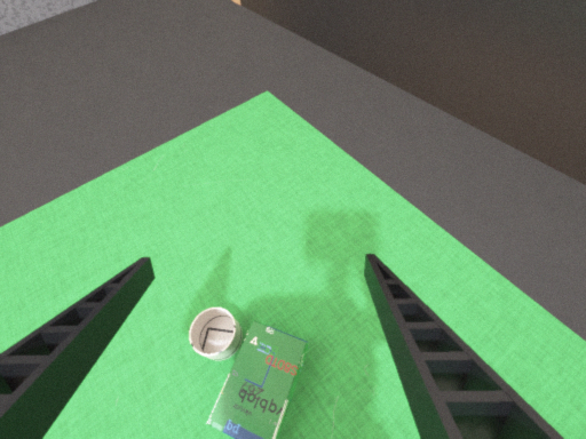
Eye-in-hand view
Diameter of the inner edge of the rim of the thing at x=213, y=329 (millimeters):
32
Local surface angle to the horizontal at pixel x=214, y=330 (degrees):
0
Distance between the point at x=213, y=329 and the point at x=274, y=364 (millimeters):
66
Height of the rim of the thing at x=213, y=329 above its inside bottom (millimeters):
22
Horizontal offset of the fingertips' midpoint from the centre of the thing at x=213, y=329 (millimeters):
52
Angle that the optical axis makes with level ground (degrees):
57
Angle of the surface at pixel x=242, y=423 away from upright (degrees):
90
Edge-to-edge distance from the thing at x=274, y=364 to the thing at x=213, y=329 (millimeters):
9
